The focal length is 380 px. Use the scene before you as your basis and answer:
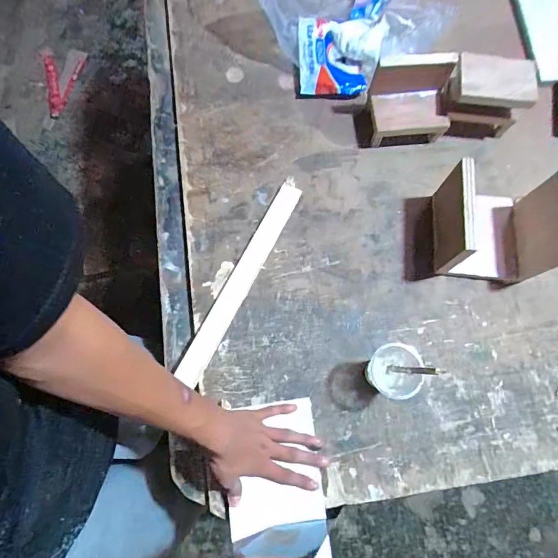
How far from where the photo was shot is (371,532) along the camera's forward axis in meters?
1.182

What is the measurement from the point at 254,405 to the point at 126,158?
616 millimetres

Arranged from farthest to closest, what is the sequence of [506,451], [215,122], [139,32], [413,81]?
[139,32]
[215,122]
[413,81]
[506,451]

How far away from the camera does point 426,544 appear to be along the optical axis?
3.854 ft

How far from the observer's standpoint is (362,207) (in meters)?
0.660

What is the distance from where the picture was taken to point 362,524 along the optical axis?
1.191m

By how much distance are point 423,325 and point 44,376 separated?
518 mm

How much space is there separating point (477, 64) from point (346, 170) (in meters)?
0.251

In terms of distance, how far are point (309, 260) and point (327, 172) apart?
16.8 centimetres

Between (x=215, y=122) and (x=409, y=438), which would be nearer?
(x=409, y=438)

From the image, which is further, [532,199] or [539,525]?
[539,525]

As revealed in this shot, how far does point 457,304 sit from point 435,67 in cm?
37.9

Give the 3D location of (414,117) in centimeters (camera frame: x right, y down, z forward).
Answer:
(23.1, -27.4, 64.7)

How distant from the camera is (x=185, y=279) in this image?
65.3 cm

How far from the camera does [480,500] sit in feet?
3.936

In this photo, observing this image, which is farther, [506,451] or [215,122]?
[215,122]

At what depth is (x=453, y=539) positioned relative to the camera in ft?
3.866

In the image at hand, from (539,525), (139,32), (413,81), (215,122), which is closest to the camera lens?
(413,81)

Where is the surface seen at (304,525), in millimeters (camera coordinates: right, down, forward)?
(35, 337, 522)

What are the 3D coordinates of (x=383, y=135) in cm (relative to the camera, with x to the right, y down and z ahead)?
(18.2, -25.1, 66.6)

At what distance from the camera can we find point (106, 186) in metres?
0.899

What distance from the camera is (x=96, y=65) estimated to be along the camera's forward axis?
5.734 feet

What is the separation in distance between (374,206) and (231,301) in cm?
29.4
